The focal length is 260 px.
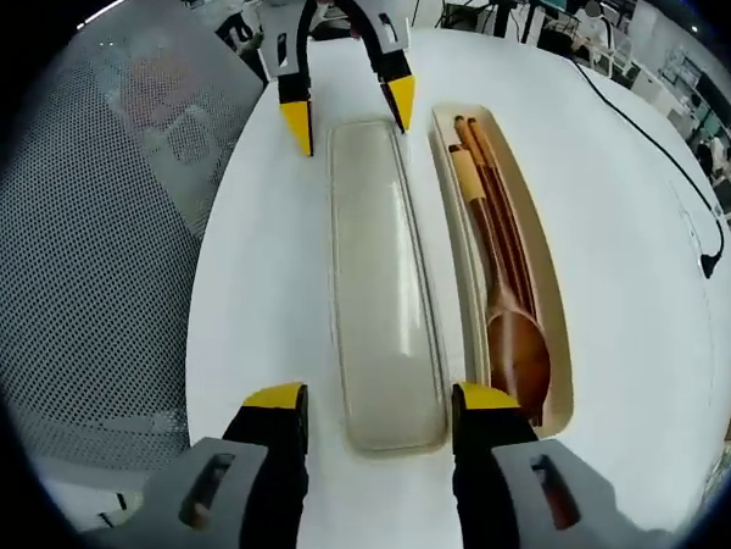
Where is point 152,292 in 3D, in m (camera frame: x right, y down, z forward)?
(-0.163, 0.014, 0.147)

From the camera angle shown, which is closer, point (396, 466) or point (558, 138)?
point (396, 466)

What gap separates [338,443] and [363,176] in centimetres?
17.1

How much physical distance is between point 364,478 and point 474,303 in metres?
0.112

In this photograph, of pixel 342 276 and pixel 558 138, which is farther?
pixel 558 138

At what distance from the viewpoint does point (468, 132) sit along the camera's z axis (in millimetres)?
171

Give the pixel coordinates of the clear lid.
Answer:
(384,284)

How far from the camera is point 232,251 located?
0.165 metres

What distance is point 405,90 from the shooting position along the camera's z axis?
0.155 metres

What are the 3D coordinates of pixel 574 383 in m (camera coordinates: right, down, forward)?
(0.128, 0.068, 0.109)

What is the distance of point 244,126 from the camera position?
0.242 m

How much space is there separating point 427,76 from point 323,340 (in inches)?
11.71

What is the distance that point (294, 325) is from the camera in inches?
5.60

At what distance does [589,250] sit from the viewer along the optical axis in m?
0.138

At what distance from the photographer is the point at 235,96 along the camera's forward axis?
0.741 ft

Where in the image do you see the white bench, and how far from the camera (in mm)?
(264, 254), 161 mm

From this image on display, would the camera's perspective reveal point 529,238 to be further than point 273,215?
No

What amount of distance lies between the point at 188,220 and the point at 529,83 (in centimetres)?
43.8

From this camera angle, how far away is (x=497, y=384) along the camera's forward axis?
10.6 cm
